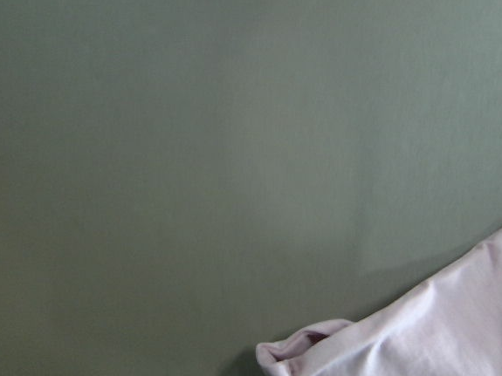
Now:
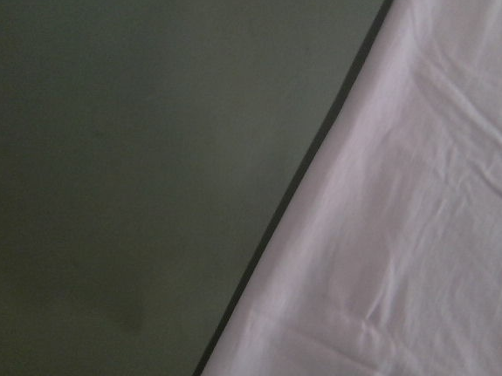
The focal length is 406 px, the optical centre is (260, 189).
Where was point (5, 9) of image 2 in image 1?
out of view
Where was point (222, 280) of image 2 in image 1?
out of view
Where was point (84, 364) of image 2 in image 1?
out of view
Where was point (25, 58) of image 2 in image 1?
out of view
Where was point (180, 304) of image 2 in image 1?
out of view
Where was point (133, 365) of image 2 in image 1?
out of view
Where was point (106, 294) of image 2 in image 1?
out of view
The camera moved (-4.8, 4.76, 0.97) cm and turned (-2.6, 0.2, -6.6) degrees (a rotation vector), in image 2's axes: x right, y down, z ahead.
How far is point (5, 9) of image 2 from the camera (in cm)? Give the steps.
Match in image 1: out of view, so can't triangulate
Estimated depth: about 17.6 cm
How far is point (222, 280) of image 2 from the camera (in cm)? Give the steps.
Match in image 1: out of view, so can't triangulate
Estimated depth: about 16.7 cm
